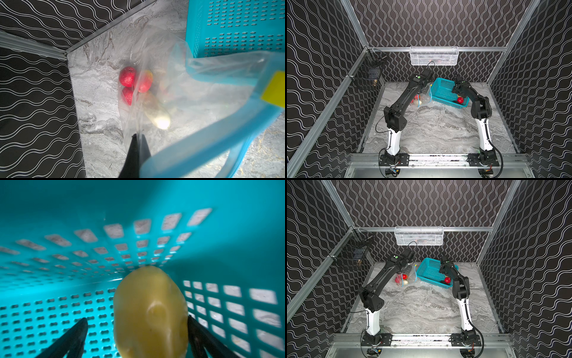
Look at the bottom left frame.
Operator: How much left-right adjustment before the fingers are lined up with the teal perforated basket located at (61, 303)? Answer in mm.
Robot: 92 mm left
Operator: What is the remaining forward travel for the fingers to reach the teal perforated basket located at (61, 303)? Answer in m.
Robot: 0.030 m
